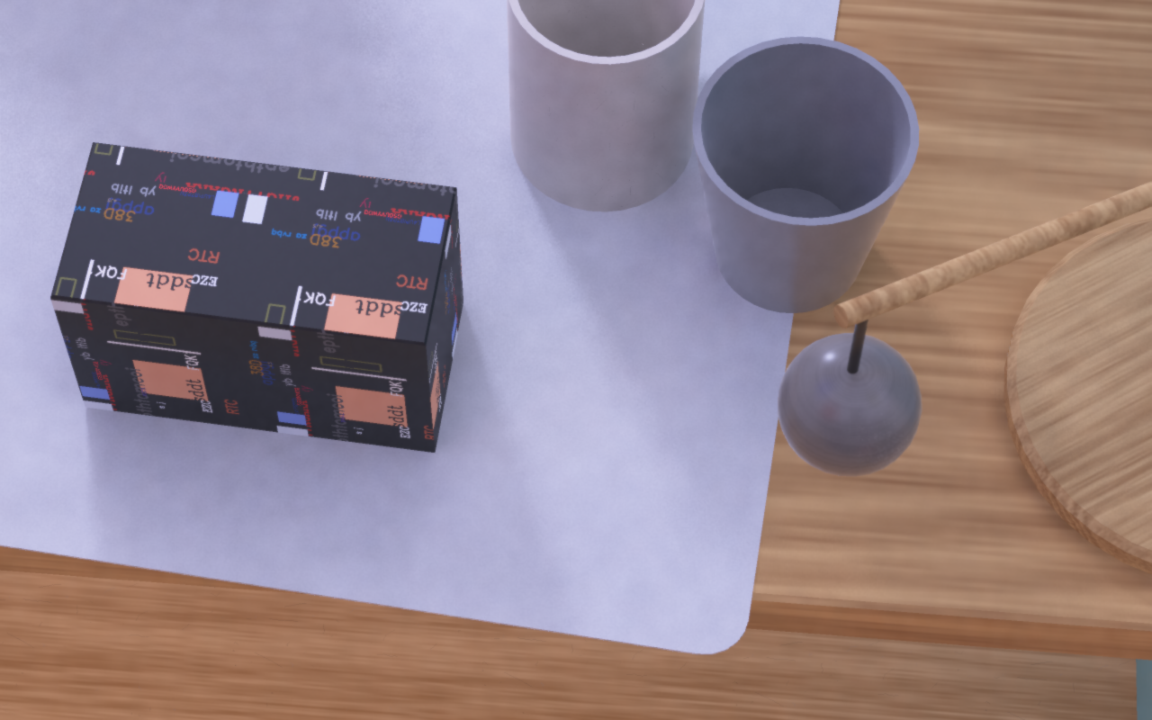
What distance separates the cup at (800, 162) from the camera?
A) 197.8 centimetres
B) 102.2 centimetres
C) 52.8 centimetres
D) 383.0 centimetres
B
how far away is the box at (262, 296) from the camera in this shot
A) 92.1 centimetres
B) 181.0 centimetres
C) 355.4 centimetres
A
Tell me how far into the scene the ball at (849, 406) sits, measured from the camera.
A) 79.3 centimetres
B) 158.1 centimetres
A
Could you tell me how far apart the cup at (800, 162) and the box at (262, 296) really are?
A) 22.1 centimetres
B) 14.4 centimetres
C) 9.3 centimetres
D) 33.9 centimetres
A
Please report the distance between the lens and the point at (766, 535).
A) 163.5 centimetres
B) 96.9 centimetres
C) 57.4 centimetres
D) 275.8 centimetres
B
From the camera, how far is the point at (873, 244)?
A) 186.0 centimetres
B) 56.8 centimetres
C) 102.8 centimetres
C
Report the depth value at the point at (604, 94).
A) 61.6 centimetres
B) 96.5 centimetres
B
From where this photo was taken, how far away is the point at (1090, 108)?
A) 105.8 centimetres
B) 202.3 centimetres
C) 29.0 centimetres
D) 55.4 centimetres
A
